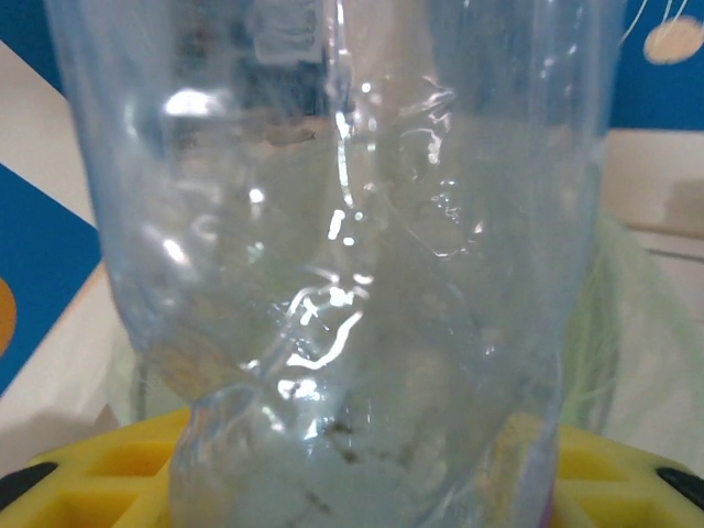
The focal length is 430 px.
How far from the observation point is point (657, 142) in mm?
389

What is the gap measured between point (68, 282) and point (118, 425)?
415 millimetres

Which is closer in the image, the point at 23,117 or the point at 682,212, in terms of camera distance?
the point at 682,212

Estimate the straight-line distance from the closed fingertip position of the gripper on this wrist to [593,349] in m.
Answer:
0.122

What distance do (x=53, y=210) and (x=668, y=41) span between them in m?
0.651

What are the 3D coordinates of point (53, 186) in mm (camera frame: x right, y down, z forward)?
(-366, -96, 528)

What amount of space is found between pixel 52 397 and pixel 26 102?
1.245 feet

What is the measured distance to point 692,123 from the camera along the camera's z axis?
36.0 cm

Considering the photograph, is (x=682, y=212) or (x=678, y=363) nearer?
(x=678, y=363)

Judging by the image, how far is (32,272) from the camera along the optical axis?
20.81 inches

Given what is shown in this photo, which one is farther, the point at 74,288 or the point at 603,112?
the point at 74,288

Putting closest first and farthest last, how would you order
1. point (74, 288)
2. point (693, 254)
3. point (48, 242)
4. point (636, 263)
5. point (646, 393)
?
point (646, 393), point (636, 263), point (693, 254), point (48, 242), point (74, 288)

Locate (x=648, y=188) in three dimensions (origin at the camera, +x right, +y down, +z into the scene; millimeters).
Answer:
(305, -77, 437)

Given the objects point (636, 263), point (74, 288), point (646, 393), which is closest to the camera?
point (646, 393)

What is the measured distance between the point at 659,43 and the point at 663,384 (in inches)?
11.75

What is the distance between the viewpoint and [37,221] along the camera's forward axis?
0.521 m

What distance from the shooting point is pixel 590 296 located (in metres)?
0.179

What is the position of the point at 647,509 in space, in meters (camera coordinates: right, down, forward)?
(0.040, 0.033, 0.058)

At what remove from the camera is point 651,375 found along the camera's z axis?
148 mm

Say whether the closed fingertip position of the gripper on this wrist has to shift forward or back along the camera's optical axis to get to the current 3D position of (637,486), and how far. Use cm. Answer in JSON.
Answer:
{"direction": "back", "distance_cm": 3.5}

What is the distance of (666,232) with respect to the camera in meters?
0.474

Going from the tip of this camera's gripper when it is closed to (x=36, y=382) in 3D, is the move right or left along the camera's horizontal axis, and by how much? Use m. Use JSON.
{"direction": "left", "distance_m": 0.411}

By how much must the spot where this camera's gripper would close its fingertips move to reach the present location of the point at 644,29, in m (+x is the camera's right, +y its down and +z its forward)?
(0.217, -0.208, 0.224)

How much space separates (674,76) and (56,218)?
661mm

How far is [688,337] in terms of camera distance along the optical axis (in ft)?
0.498

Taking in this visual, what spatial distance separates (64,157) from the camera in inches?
20.89

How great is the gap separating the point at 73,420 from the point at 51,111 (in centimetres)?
42.2
